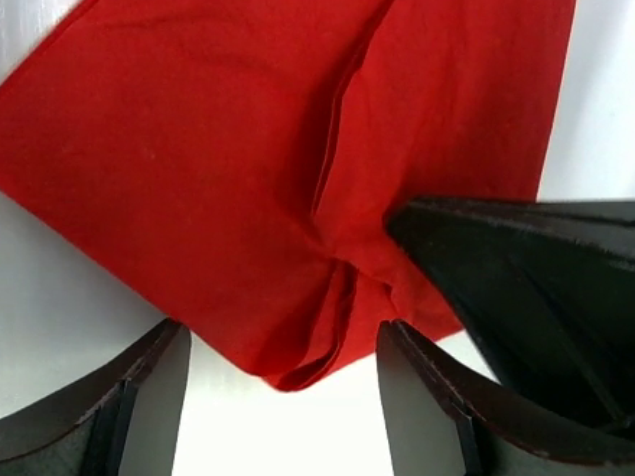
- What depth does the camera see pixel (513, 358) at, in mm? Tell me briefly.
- The distance from the camera to pixel (513, 358) is 165mm.
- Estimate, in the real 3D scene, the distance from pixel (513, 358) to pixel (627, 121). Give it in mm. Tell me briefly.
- The 3D distance between pixel (513, 358) and pixel (627, 121) comes to 125mm.
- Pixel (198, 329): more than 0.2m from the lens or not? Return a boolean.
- False
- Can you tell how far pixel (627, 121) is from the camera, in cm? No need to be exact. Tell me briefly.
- From where the picture was taken, pixel (627, 121) is about 23cm away.
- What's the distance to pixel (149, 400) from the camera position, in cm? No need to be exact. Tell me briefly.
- The distance between the lens and pixel (149, 400) is 11cm.
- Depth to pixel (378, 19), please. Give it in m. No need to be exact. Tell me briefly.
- In camera coordinates, pixel (378, 19) has a depth of 0.15m.
